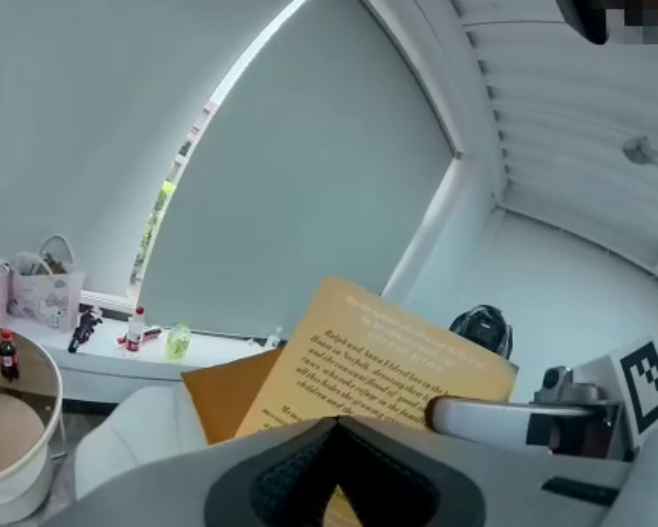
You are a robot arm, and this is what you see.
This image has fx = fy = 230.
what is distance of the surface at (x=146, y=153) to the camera 80.1cm
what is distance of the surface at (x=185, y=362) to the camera 90.4cm
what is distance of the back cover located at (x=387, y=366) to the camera 13.9cm
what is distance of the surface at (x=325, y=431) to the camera 8.4cm
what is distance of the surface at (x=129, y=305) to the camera 91.1cm
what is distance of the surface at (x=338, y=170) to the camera 131.5cm
